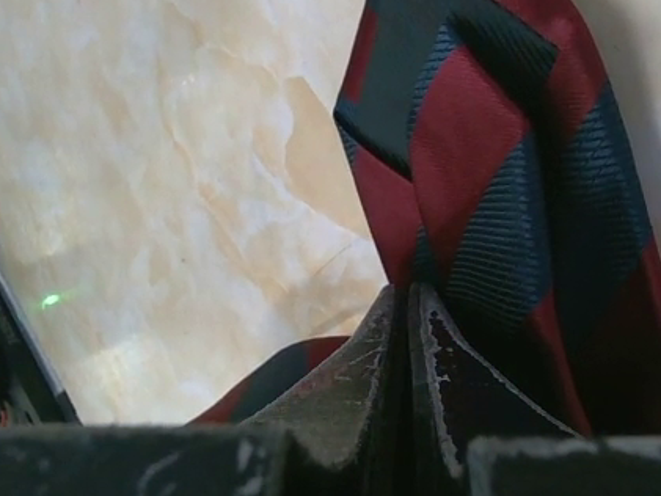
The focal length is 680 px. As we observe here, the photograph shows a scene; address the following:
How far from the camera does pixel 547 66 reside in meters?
0.103

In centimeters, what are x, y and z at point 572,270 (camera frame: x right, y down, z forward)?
(4.1, 0.4, 11.2)

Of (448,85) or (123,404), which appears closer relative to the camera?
(448,85)

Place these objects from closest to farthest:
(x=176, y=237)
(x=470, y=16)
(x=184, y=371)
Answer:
(x=470, y=16)
(x=176, y=237)
(x=184, y=371)

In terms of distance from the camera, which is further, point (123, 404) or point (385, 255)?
point (123, 404)

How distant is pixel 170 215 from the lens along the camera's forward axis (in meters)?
0.222

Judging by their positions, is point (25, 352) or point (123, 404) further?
point (25, 352)

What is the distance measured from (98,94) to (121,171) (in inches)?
1.02

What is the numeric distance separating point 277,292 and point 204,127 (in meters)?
0.050

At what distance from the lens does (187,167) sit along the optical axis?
206 millimetres

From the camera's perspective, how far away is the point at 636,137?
10.4 cm

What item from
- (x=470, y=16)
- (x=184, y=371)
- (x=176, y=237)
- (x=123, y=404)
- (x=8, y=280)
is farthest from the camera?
(x=8, y=280)

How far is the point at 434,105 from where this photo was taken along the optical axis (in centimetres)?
11.9

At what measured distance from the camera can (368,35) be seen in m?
0.132

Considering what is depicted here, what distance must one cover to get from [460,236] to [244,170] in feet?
0.264

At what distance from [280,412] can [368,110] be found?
0.239 ft

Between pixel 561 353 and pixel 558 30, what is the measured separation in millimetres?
55

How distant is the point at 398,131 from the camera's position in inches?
5.20

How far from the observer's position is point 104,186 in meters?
0.248

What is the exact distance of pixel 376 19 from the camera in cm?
12.9

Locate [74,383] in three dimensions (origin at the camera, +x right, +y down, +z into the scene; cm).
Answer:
(-11.7, 6.2, 33.8)

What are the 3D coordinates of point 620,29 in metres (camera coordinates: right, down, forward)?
(0.046, -0.035, 0.100)

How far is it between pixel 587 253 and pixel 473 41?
0.041 metres
